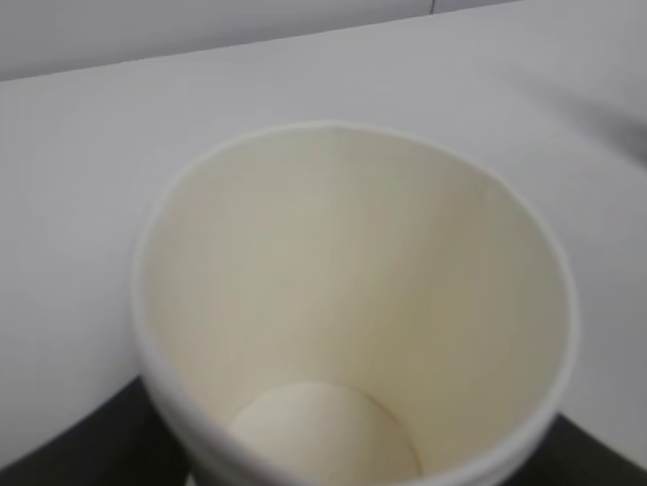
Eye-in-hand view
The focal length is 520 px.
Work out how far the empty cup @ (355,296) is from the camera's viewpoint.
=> Somewhere near 14 centimetres.
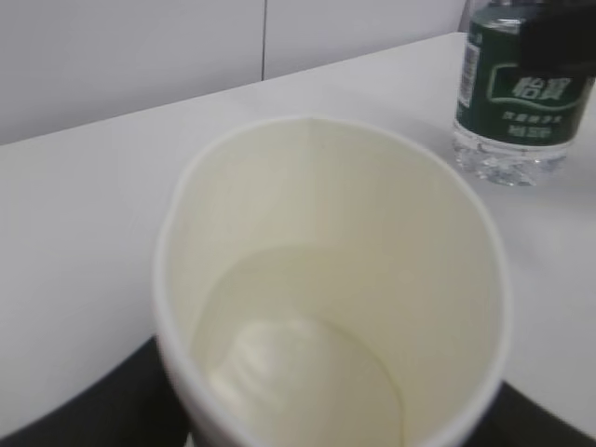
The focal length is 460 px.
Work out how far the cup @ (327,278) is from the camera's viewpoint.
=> Somewhere near 15 centimetres.
